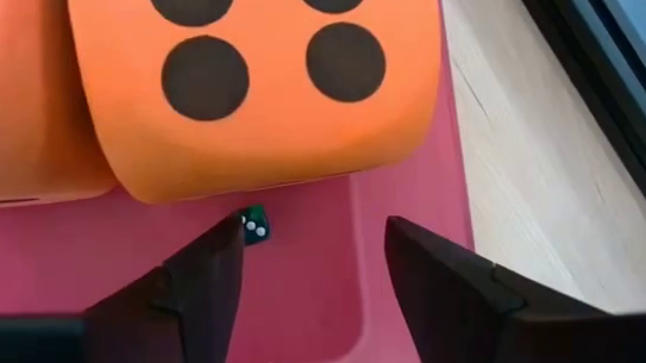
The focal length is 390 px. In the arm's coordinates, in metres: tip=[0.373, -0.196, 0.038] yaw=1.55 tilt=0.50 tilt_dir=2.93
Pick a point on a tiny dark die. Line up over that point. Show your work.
Tiny dark die: pixel (255, 229)
Spot straight below the gripper: (297, 228)
Offset right in the image ≈ -0.018 m
Offset up in the image ≈ 0.001 m
Image right, in the arm's axes = (cos(yaw), sin(yaw)) = (cos(1.55), sin(1.55)) = (0.021, 1.000)
Image up, in the arm's axes = (-sin(yaw), cos(yaw)) = (-1.000, 0.021)
Move = offset right × image right + offset up × image up = -0.018 × (0.021, 1.000) + 0.001 × (-1.000, 0.021) = (-0.001, -0.018) m
New position = tip + move = (0.373, -0.196) + (-0.001, -0.018) = (0.372, -0.214) m
Distance to move = √((-0.001)² + (-0.018)²) = 0.018 m
Already lined up (within 0.02 m)? 0.018 < 0.02, so yes
